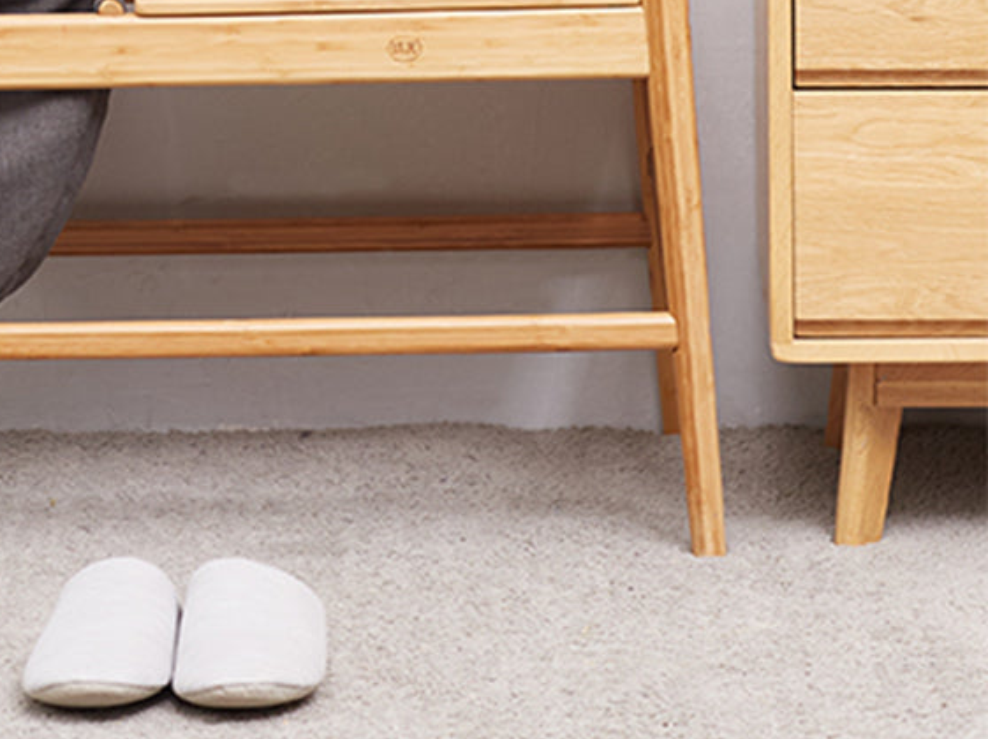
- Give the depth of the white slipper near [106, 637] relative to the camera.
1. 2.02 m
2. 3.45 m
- 1. 2.02 m
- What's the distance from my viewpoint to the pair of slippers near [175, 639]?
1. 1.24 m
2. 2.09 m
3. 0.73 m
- 2. 2.09 m
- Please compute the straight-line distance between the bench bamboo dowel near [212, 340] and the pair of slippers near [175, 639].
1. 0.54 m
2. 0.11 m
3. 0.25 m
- 3. 0.25 m
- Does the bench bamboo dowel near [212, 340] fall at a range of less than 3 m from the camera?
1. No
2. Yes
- 2. Yes
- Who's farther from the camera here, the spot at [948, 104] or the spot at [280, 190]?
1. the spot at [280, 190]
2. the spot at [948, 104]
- 1. the spot at [280, 190]
